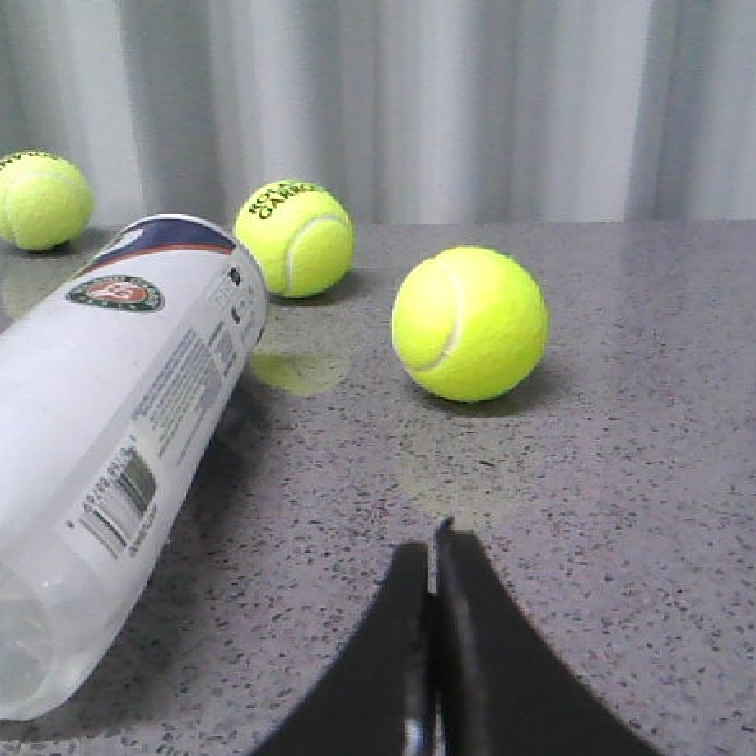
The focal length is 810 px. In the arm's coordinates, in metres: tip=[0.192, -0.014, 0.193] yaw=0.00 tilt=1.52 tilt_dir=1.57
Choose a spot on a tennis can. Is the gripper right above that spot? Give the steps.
Tennis can: pixel (74, 453)
Going straight down, the gripper lands: below the picture
Error right in the picture ≈ -0.088 m
Error up in the picture ≈ 0.078 m
Picture right, in the arm's axes = (cos(yaw), sin(yaw)) = (cos(0.00), sin(0.00)) = (1.000, 0.000)
Picture up, in the arm's axes = (-sin(yaw), cos(yaw)) = (0.000, 1.000)
Move = error right · picture right + error up · picture up = -0.088 · (1.000, 0.000) + 0.078 · (0.000, 1.000) = (-0.088, 0.078) m
Target = tip + move = (0.192, -0.014) + (-0.088, 0.078) = (0.104, 0.064) m
Length of the move = √((-0.088)² + 0.078²) = 0.118 m
Lined up (within 0.02 m)? 0.118 ≥ 0.02, so no
